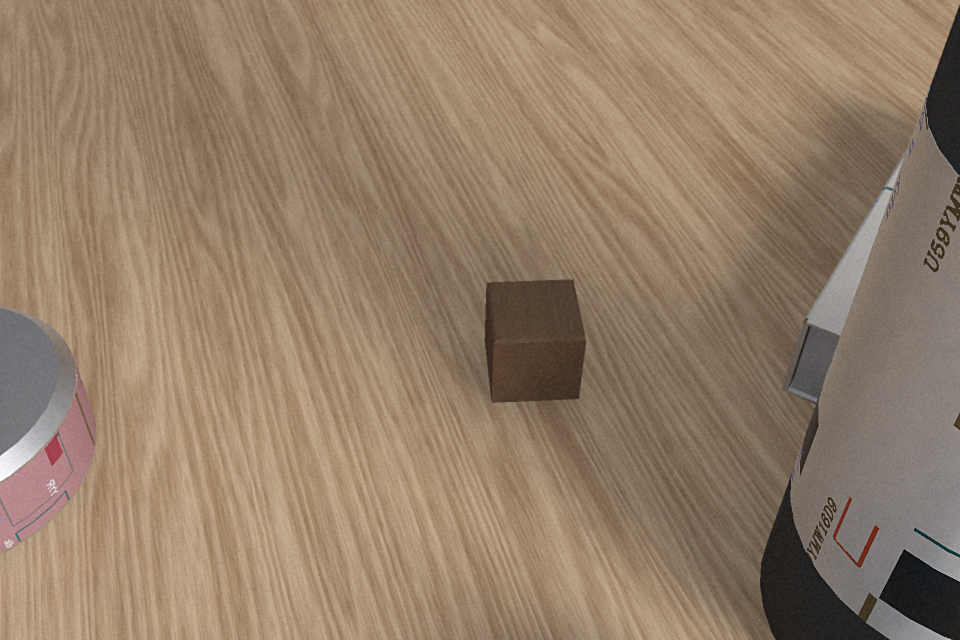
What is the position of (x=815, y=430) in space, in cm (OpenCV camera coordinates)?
(8.2, 2.7, 25.5)

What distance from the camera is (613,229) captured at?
1.379ft

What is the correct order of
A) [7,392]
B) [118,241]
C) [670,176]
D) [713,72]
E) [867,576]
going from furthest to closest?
1. [713,72]
2. [670,176]
3. [118,241]
4. [7,392]
5. [867,576]

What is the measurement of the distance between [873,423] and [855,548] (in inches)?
1.40

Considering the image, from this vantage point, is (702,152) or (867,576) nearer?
(867,576)

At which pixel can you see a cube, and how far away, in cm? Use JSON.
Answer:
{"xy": [534, 340], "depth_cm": 33.1}

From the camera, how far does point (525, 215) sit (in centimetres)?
42.6

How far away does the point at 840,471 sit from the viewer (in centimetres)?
23.9

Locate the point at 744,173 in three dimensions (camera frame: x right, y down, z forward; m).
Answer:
(0.114, -0.063, 0.450)

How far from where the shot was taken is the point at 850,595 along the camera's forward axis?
0.815ft

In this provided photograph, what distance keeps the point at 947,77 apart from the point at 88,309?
0.300 meters

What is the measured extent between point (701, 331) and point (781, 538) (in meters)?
0.112

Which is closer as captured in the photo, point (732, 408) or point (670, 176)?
point (732, 408)

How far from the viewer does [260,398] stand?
350 millimetres

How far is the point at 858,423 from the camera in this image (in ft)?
0.749

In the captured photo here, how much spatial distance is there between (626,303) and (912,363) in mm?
185

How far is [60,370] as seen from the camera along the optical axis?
310 mm

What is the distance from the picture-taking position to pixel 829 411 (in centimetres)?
24.5
